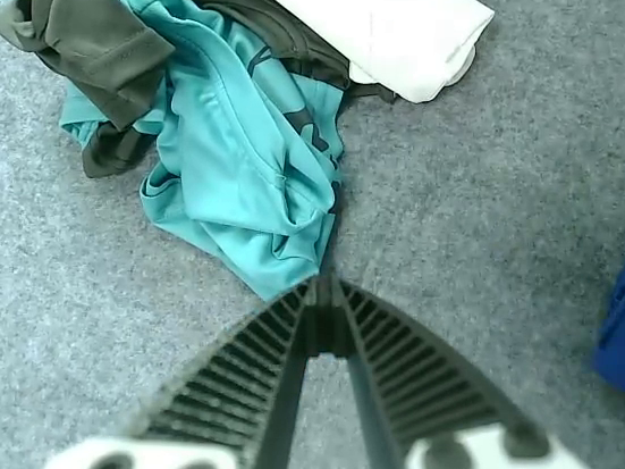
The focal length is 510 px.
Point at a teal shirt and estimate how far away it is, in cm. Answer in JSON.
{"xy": [243, 178], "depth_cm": 30.1}
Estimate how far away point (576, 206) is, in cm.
32.2
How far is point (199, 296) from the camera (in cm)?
32.5
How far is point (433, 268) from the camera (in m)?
0.318
